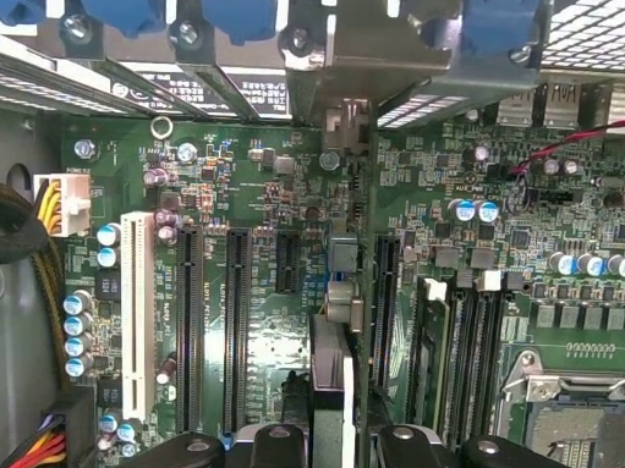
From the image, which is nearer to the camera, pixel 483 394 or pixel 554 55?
pixel 554 55

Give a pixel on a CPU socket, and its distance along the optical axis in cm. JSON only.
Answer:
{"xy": [585, 417], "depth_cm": 21.4}

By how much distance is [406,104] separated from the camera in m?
0.119

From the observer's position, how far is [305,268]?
204 mm

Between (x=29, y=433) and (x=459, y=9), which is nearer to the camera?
(x=459, y=9)

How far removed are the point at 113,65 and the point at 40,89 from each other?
0.157ft

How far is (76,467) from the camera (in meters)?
0.193

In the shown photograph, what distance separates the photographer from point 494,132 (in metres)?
0.198

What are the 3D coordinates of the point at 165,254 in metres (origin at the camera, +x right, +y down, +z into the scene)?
(-0.061, 0.009, 0.201)

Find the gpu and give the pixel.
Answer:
[332, 379]

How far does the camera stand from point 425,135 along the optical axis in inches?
7.82

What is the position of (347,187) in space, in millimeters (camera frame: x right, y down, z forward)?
(15, -19, 199)

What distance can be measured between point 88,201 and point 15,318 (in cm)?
5.3

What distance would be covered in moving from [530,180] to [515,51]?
0.124m

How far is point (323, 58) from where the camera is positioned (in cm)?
9.0

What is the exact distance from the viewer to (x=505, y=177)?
19.9cm

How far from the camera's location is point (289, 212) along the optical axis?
201 mm

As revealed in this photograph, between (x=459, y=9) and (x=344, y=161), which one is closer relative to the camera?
(x=459, y=9)
